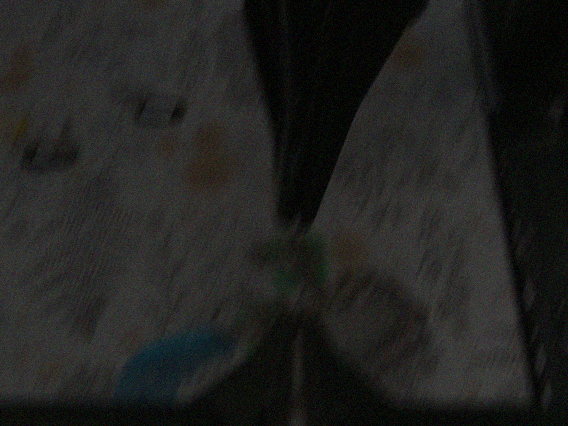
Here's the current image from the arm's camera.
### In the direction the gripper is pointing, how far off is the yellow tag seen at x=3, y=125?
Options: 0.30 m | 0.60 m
0.30 m

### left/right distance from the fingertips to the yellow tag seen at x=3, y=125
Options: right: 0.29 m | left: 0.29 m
left: 0.29 m

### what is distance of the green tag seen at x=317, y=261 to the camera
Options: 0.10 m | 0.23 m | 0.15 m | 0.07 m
0.15 m

